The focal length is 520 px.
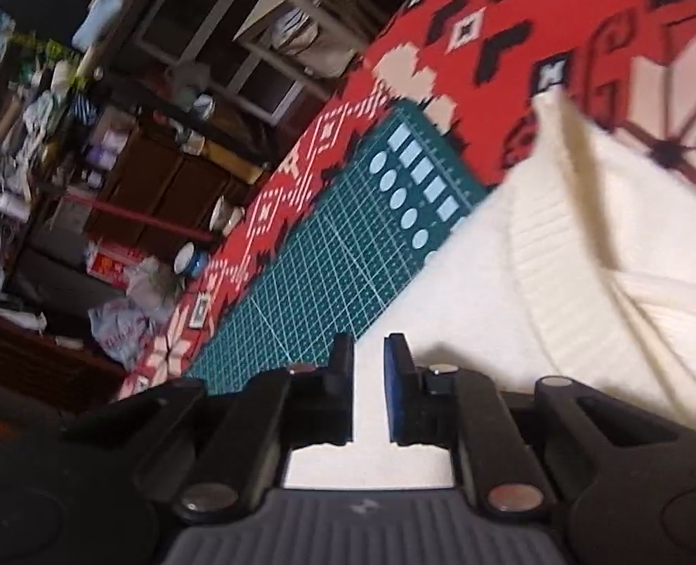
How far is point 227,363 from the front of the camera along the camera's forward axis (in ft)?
1.133

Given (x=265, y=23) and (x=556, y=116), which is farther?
(x=265, y=23)

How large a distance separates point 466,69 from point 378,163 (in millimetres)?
72

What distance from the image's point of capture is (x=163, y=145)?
1.701 metres

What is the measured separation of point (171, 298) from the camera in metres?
2.013

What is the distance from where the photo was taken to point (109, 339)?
2.110 metres

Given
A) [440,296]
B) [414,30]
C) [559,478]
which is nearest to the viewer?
[559,478]

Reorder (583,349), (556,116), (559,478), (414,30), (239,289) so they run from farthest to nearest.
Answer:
1. (239,289)
2. (414,30)
3. (556,116)
4. (583,349)
5. (559,478)

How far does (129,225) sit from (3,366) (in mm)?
1421

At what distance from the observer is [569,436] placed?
71mm

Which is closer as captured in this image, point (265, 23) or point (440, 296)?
point (440, 296)

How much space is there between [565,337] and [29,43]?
198.4 centimetres

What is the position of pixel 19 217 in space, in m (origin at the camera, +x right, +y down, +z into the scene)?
(-1.307, -0.220, 1.764)

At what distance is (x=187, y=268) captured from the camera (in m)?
1.918

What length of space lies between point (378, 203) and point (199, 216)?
67.77 inches

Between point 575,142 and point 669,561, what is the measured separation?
14.0cm

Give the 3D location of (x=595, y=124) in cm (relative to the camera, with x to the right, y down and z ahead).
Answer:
(9.3, -5.7, 17.3)

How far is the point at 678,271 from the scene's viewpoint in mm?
120

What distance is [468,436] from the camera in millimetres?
73

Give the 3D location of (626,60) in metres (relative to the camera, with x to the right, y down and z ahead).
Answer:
(0.109, -0.083, 0.168)

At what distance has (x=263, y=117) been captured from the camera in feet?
6.298

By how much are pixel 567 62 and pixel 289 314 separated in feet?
0.665

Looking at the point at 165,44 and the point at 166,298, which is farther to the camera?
the point at 166,298
